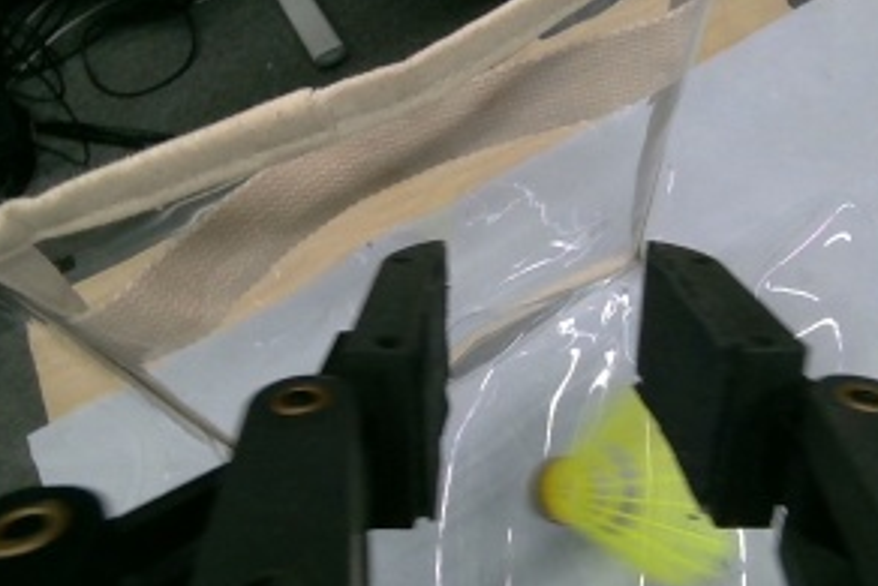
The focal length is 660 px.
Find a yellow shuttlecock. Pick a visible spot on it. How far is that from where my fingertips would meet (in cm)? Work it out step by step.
Where the fingertips would meet: at (560, 309), depth ≈ 11.2 cm
Yellow shuttlecock: at (614, 494), depth ≈ 28.4 cm
Ahead = object depth - fingertip depth = 28.4 - 11.2 = 17.2 cm
Right of the fingertips ≈ 3.9 cm
Down from the fingertips ≈ 8.4 cm
Straight-line distance = sqrt(ahead^2 + right^2 + down^2) = sqrt(17.2^2 + 3.9^2 + 8.4^2) = 19.5 cm
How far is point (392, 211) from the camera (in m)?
0.37
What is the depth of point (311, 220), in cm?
19.0
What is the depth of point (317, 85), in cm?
134.9
